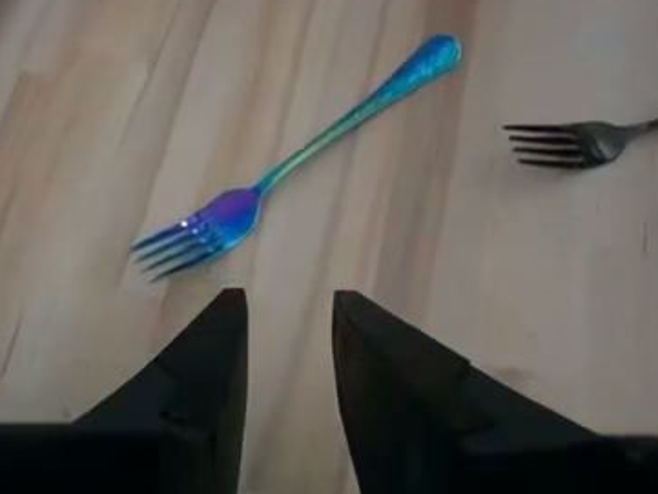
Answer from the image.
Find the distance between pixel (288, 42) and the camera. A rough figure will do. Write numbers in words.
three hundred nineteen millimetres
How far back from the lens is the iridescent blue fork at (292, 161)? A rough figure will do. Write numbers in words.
two hundred ninety-two millimetres
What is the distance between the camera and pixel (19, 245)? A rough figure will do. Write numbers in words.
two hundred seventy-one millimetres
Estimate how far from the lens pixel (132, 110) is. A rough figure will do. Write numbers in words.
two hundred ninety-nine millimetres
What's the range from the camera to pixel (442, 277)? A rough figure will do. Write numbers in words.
two hundred eighty-three millimetres
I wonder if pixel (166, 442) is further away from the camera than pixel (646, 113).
no
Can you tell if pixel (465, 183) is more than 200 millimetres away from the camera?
yes
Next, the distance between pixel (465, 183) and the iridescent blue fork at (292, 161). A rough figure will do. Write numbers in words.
eighty-six millimetres
